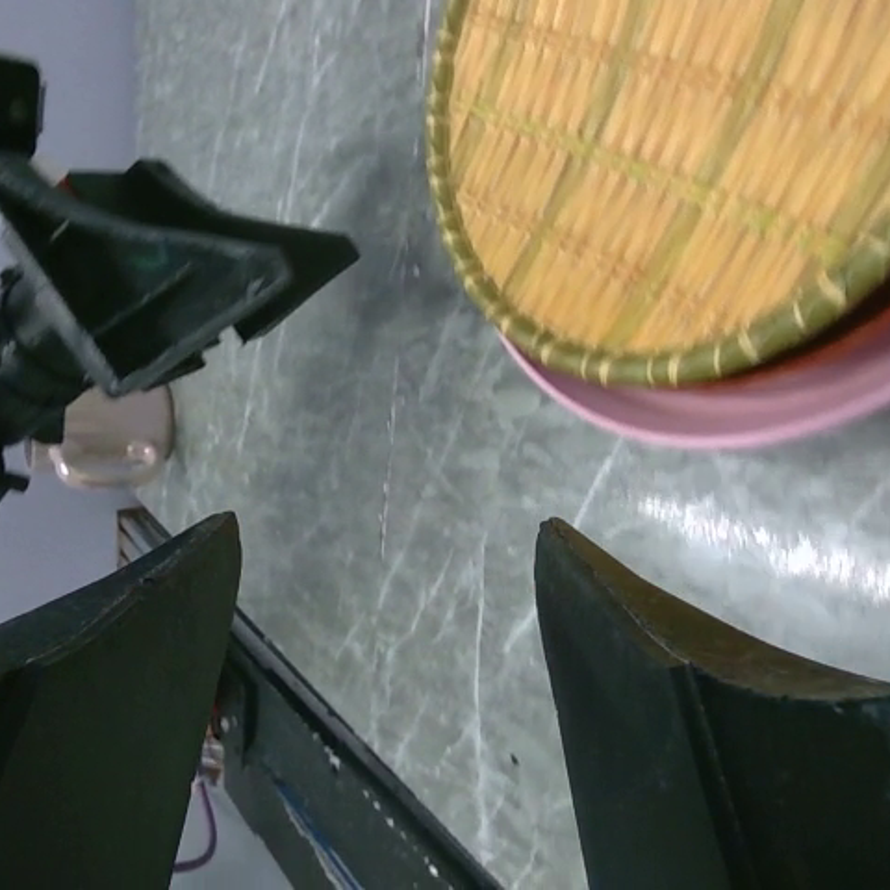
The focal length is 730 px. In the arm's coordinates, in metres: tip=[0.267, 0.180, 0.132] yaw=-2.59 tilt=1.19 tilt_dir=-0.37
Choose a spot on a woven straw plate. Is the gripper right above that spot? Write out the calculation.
Woven straw plate: at (677, 184)
Spot straight below the gripper: (734, 494)
Offset right in the picture ≈ -0.006 m
Offset up in the picture ≈ 0.089 m
Picture right, in the arm's axes = (cos(yaw), sin(yaw)) = (cos(-2.59), sin(-2.59)) = (-0.852, -0.524)
Picture up, in the arm's axes = (-sin(yaw), cos(yaw)) = (0.524, -0.852)
Move = offset right · picture right + offset up · picture up = -0.006 · (-0.852, -0.524) + 0.089 · (0.524, -0.852) = (0.052, -0.073) m
Target = tip + move = (0.267, 0.180) + (0.052, -0.073) = (0.319, 0.107) m
Distance to move = √(0.052² + (-0.073)²) = 0.090 m
Lined up (within 0.02 m)? 0.090 ≥ 0.02, so no
